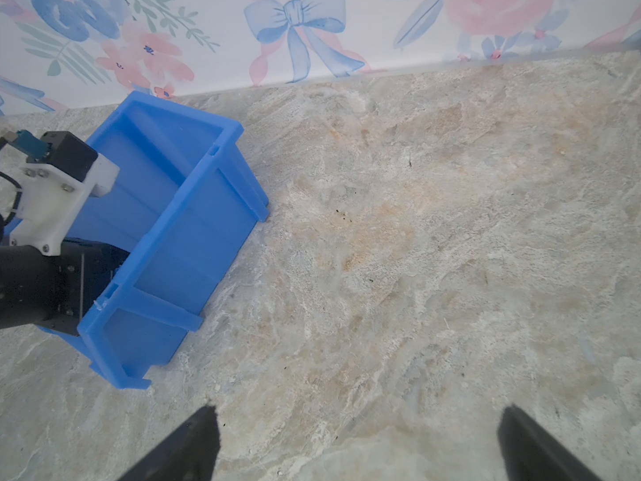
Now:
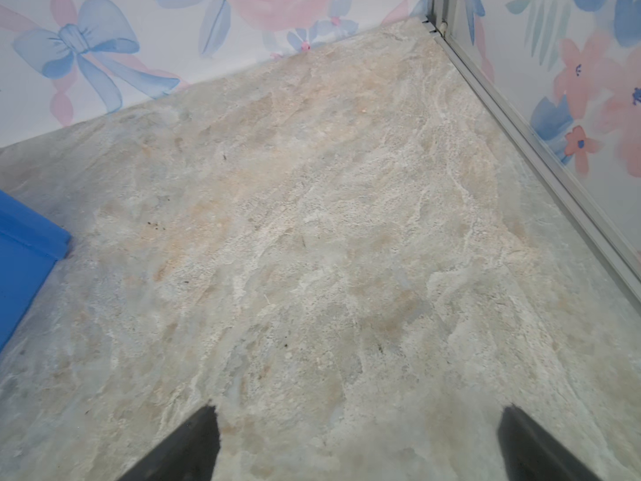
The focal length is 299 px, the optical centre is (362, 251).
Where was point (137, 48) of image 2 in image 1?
[342, 28]
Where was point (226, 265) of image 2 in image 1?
[409, 276]
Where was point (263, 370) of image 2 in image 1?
[440, 389]
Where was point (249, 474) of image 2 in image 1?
[423, 476]
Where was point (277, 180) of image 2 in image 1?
[462, 204]
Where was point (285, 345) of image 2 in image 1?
[462, 374]
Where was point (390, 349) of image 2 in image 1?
[567, 417]
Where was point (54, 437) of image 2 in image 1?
[259, 379]
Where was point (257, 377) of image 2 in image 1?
[434, 394]
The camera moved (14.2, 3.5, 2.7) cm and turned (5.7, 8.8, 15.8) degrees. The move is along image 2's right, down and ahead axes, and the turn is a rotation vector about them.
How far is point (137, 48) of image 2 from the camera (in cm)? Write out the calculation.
Same point in image 1: (342, 28)
Lens distortion: small, but non-square pixels can throw off triangulation
Depth by eye ≈ 41.3 cm
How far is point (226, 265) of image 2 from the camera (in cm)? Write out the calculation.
Same point in image 1: (409, 276)
Lens distortion: small
Corrected for the turn = (409, 276) rotated by (-5.7, -8.8, -15.8) degrees = (373, 298)
Parallax in x = 373 - 226 = 147 px
Pixels from centre = 373 - 362 = 11 px
Depth = (focal length · move right - pixels from centre · move ahead) / parallax = (299 · 14.2 - 11 · 2.7) / 147 = (4245.8 - 29.7) / 147 = 4216.1 / 147 = 28.7 cm
